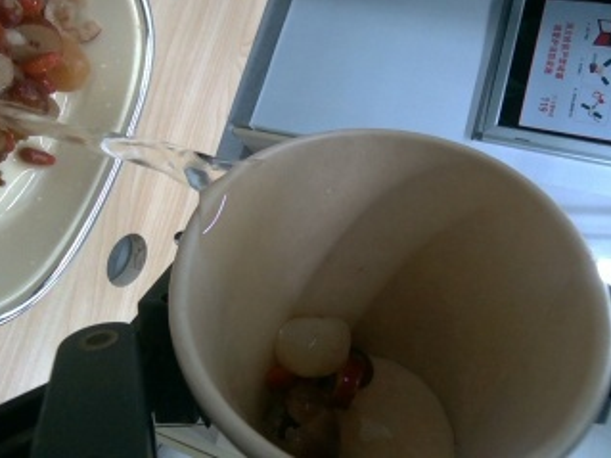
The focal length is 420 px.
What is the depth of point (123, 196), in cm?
34.9
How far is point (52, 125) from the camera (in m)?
0.146
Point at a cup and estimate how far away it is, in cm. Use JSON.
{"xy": [374, 229], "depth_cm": 11.8}
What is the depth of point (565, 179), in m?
1.364
